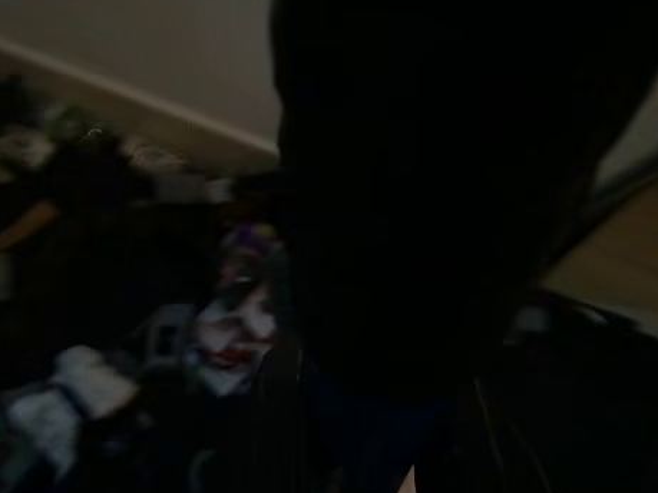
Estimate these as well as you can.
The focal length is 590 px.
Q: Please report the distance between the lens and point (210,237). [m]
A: 0.811 metres
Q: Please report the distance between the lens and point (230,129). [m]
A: 0.865 metres
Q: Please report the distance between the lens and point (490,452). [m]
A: 0.074 metres
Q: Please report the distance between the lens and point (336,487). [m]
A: 0.080 metres
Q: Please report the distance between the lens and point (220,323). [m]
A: 0.752 metres
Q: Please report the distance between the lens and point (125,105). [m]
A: 0.854 metres
